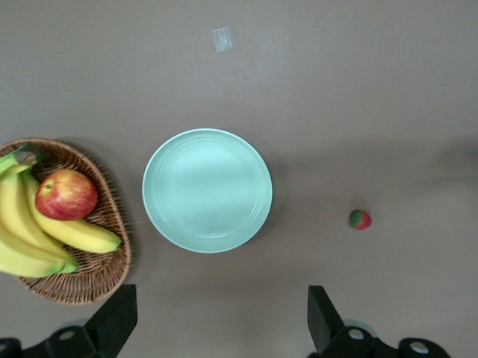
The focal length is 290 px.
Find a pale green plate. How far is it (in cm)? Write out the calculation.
Position in the image: (208, 184)
Edges: (161, 145), (252, 236)
Apparent size = √((252 − 161)² + (236 − 145)²) = 129 px
Actual size ≈ 19.8 cm
Depth = focal length × actual size / apparent size = 290 × 19.8 / 129 = 44.5 cm
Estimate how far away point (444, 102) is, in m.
0.432
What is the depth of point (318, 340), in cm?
12.9
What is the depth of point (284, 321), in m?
0.527
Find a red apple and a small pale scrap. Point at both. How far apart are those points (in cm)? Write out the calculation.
Red apple: at (67, 195), depth ≈ 38.9 cm
Small pale scrap: at (221, 35), depth ≈ 41.1 cm
Difference in the image plane ≈ 30.8 cm
Depth difference = 41.1 − 38.9 = 2.2 cm
Total distance = √(difference in the image plane² + depth difference²) = √(30.8² + 2.2²) = 30.9 cm
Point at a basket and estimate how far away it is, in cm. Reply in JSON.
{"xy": [101, 272], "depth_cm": 49.1}
